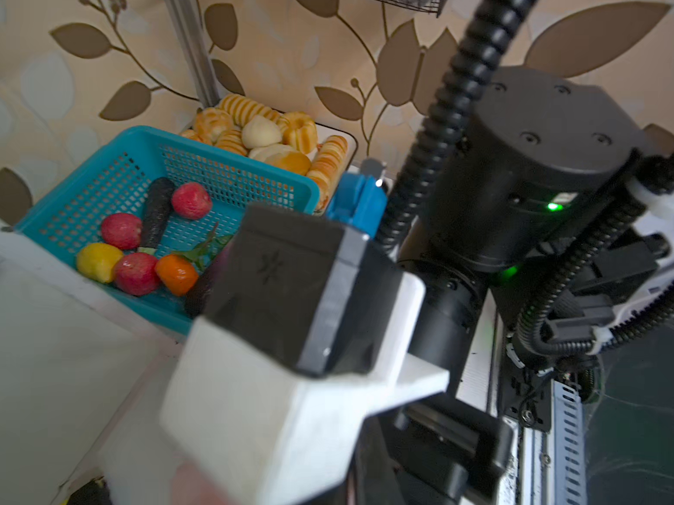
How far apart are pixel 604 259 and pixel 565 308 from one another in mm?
32

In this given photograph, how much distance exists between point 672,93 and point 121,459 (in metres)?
0.859

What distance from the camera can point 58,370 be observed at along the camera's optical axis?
262 mm

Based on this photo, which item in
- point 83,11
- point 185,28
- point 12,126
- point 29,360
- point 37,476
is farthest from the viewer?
point 185,28

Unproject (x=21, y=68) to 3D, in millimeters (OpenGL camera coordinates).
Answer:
(-425, 232, -416)

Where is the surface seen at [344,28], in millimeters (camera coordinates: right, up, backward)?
(15, 364, -506)

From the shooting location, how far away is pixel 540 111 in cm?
10.4

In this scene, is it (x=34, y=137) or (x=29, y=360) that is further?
(x=34, y=137)

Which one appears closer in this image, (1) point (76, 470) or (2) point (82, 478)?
(1) point (76, 470)

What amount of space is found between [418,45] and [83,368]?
0.587m

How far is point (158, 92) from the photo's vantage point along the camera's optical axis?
1.996 ft

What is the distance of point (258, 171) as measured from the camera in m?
0.474

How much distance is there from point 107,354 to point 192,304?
0.160 meters

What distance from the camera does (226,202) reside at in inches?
21.61

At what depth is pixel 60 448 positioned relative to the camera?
235 mm

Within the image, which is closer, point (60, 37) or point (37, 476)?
point (37, 476)

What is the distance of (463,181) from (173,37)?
2.377ft

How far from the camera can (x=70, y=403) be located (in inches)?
9.83

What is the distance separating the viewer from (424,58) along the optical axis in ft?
1.593

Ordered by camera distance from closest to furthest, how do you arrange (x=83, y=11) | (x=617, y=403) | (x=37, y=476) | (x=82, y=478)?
(x=37, y=476) → (x=82, y=478) → (x=617, y=403) → (x=83, y=11)

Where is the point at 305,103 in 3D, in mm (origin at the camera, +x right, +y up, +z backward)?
(-67, 310, -651)

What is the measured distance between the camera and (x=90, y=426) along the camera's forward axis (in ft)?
0.793

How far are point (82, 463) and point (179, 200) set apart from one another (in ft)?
1.181
